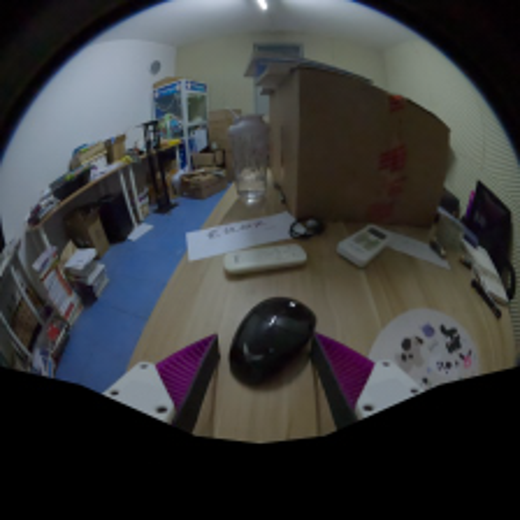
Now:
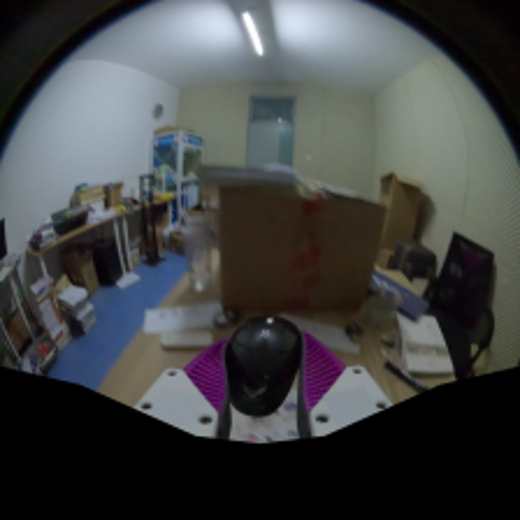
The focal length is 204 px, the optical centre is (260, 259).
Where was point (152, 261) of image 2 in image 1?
[163, 209]
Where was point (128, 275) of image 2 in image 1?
[140, 226]
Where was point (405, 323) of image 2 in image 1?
[470, 248]
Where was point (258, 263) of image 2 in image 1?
[347, 156]
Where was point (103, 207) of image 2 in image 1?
[106, 163]
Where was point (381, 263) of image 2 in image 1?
hidden
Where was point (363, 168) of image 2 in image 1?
hidden
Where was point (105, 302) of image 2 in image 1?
[117, 260]
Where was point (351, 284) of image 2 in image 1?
[427, 197]
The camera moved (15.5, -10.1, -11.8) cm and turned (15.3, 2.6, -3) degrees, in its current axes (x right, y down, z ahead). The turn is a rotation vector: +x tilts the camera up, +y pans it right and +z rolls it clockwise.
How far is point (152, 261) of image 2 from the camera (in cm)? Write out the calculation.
In image 1: (163, 209)
Lens distortion: too large to triangulate
Depth ~ 242.3 cm
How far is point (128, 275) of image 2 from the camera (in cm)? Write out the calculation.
In image 1: (140, 226)
Lens distortion: too large to triangulate
Depth ~ 209.2 cm
